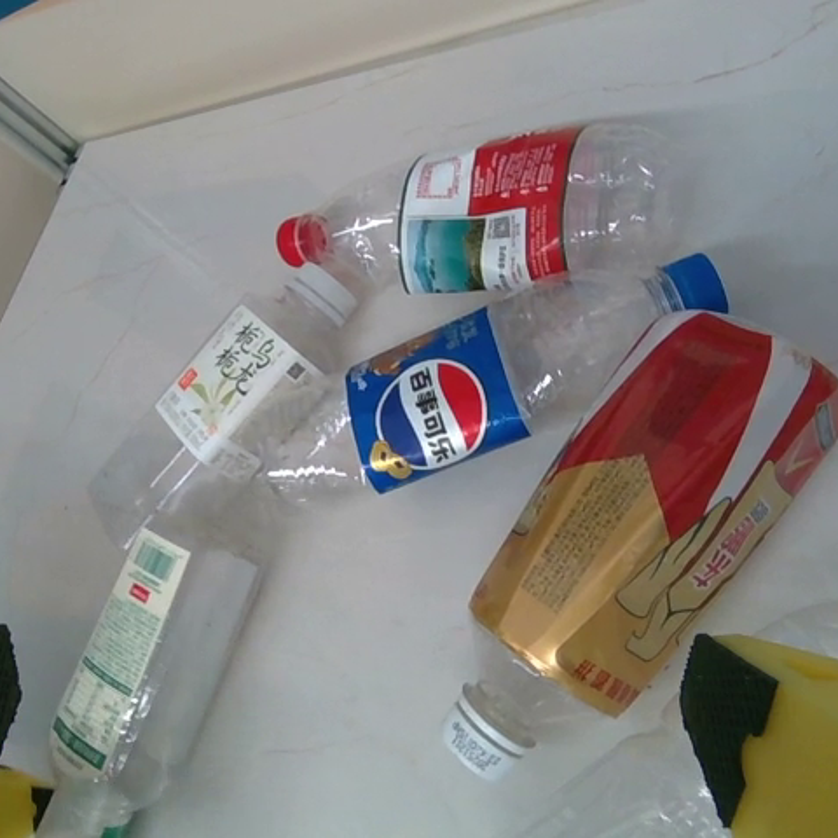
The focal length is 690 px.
### If the white-label bottle located at (231, 384) should be pushed away from the Pepsi bottle located at (449, 411), do the fingers go on its left or right side in the camera image?
right

### In 'from the camera, the red-label bottle located at (501, 219) is on the ___ of the amber bottle located at (659, 524)', which option is incorrect, left or right?
right

### If the robot finishes with the white-label bottle located at (231, 384) and moves on to the red-label bottle located at (501, 219), is its sideways motion in the image to the left or right?
right

### Camera's-eye view: which sideways move, right or left, would carry the gripper clear of the Pepsi bottle located at (449, 411)?
left

### Treated as a south-up map, would the amber bottle located at (659, 524) lie to the north of the white-label bottle located at (231, 384)?
yes

